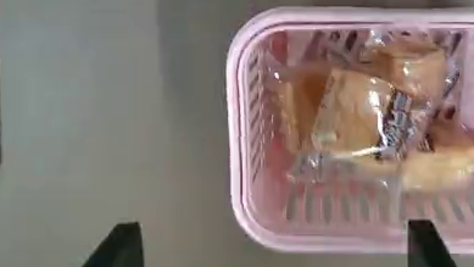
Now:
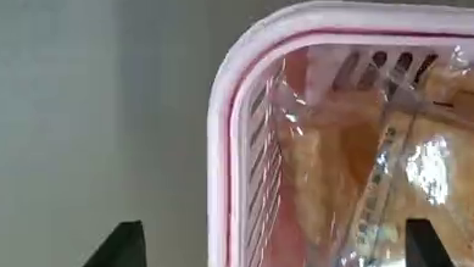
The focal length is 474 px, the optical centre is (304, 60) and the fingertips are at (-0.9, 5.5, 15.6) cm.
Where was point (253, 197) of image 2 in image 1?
[254, 119]
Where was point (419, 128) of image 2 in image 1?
[348, 77]
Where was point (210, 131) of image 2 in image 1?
[226, 79]
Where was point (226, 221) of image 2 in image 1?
[238, 129]
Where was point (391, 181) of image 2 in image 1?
[332, 108]
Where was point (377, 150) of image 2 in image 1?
[324, 91]
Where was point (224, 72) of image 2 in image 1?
[233, 47]
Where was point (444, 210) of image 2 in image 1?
[362, 122]
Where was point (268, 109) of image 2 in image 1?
[260, 69]
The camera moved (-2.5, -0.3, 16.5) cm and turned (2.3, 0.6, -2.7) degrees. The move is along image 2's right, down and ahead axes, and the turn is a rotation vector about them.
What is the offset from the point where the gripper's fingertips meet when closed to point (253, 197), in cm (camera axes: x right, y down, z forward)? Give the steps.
Same point in image 1: (254, 119)
Lens distortion: small
With the camera's turn undone = (254, 119) rotated by (-2.3, -0.6, 2.7) degrees = (245, 136)
Shift in y = 136 - 197 = -61 px
Pixels from centre = 136 - 60 = 76 px
Depth = (focal length * move down - pixels from centre * move ahead) / shift = (474 * (-0.3) - 76 * 16.5) / (-61) = (-142.2 - 1254) / (-61) = -1396.2 / (-61) = 22.9 cm
Right of the camera = (x - centre x) * depth / focal length = (253 - 304) * 22.9 / 474 = -2.5 cm
Down from the camera = (y - centre y) * depth / focal length = (197 - 60) * 22.9 / 474 = 6.6 cm
From the fingertips = (right, down, depth) - fingertips = (-2.5, 6.6, 22.9) - (-0.9, 5.5, 15.6) = (-1.6, 1.1, 7.3) cm
Is that point where the fingertips would close? no
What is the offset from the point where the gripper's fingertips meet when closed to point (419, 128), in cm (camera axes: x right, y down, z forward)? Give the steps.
Same point in image 1: (348, 77)
Lens distortion: small
With the camera's turn undone = (348, 77) rotated by (-2.3, -0.6, 2.7) degrees = (342, 98)
Shift in x = 342 - 419 = -77 px
Pixels from centre = 342 - 304 = 38 px
Depth = (focal length * move right - pixels from centre * move ahead) / shift = (474 * (-2.5) - 38 * 16.5) / (-77) = (-1185 - 627) / (-77) = -1812 / (-77) = 23.5 cm
Right of the camera = (x - centre x) * depth / focal length = (419 - 304) * 23.5 / 474 = 5.7 cm
Down from the camera = (y - centre y) * depth / focal length = (128 - 60) * 23.5 / 474 = 3.4 cm
From the fingertips = (right, down, depth) - fingertips = (5.7, 3.4, 23.5) - (-0.9, 5.5, 15.6) = (6.6, -2.1, 7.9) cm
Is that point where the fingertips would close? no
